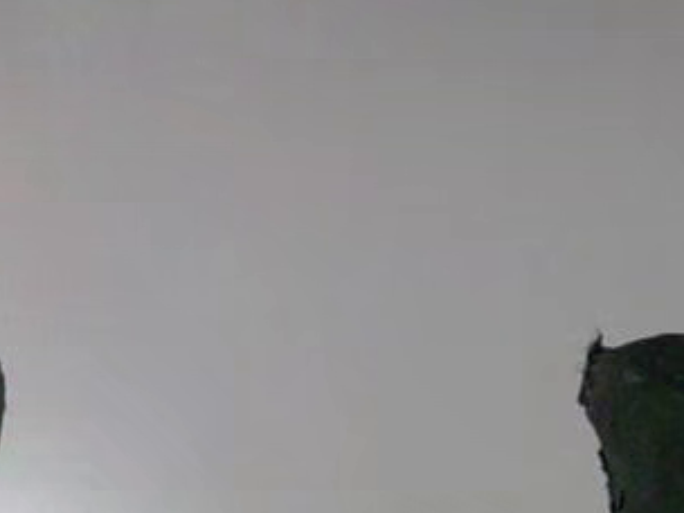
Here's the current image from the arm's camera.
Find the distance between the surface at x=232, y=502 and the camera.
215 millimetres.

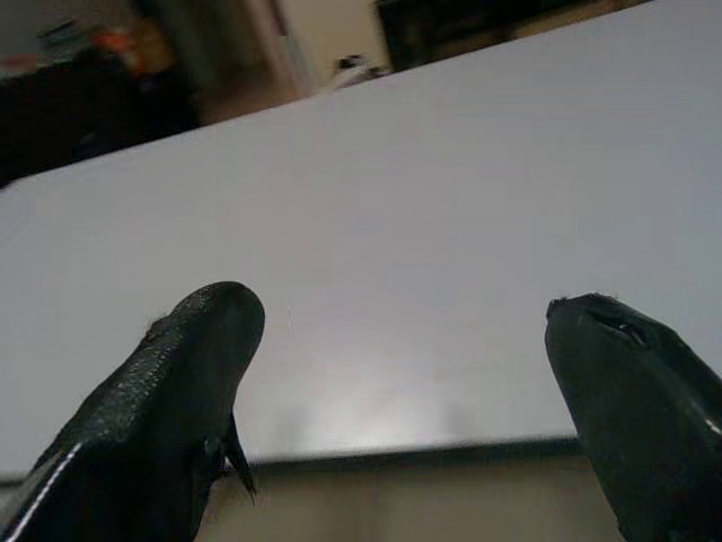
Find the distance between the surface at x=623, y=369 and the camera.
74 millimetres.

